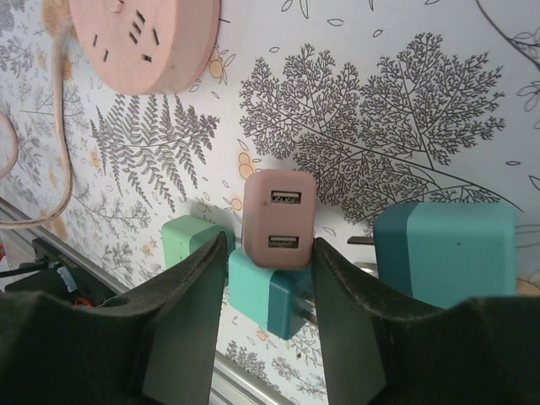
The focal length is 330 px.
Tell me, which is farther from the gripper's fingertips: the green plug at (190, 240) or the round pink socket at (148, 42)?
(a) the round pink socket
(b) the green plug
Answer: a
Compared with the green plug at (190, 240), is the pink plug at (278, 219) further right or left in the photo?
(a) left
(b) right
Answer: b
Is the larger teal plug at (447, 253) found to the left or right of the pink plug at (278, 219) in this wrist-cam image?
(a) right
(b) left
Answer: a
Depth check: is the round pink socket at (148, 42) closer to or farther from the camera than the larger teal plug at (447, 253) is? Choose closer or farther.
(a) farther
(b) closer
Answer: a
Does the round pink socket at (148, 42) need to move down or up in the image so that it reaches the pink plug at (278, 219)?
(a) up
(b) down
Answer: b
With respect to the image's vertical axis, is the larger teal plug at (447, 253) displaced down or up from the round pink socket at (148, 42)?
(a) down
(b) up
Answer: a
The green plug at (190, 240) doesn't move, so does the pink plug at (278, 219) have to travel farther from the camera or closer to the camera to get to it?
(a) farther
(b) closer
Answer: a
